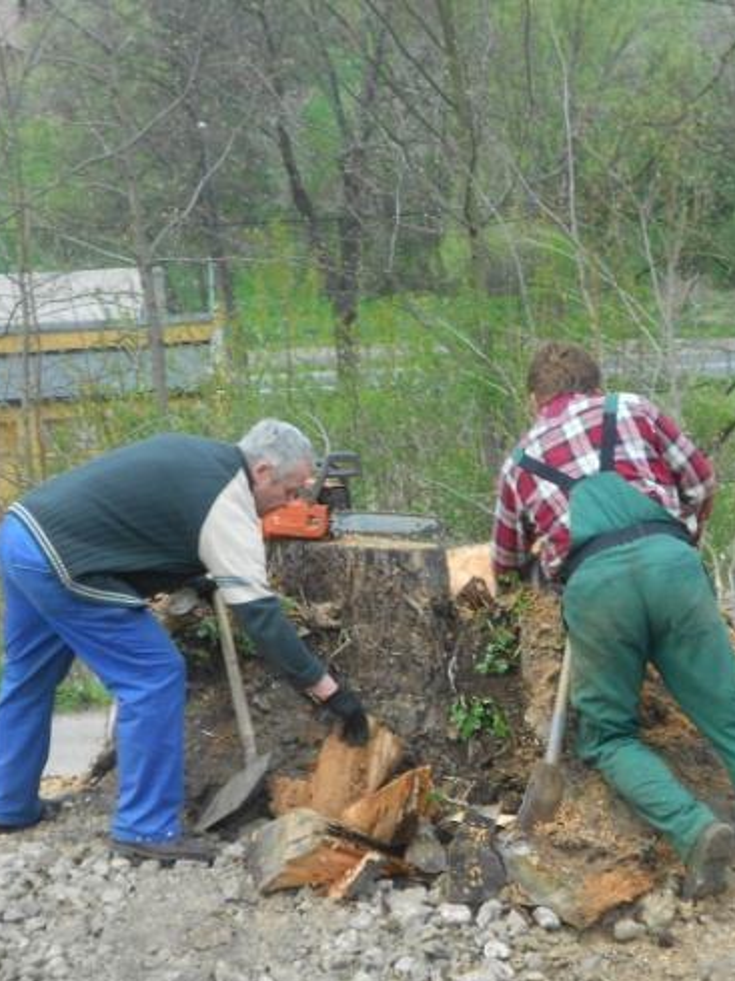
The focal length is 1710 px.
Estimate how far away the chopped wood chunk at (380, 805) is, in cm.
573.0
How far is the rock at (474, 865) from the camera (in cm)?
550.4
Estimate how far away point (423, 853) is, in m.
5.711
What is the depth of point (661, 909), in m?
5.324
